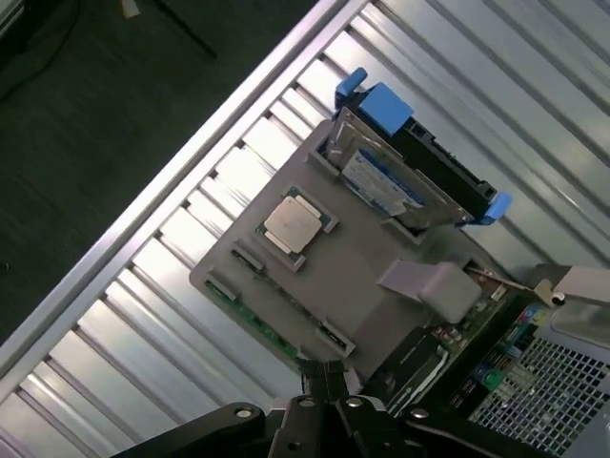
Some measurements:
Prompt: distance camera the gray holder at (362, 305)
Measure in millimeters. Number only.
Response: 360

Prompt: distance camera the ram at (266, 319)
Measure in millimeters. Number only.
Response: 357

Prompt: distance camera the point at (256, 173)
Measure in millimeters. Number only.
Response: 369

Prompt: distance camera the point at (113, 20)
Measure in millimeters. Number only.
Response: 1217

Prompt: distance camera the point at (111, 69)
Measure in millimeters. Number only.
Response: 1206

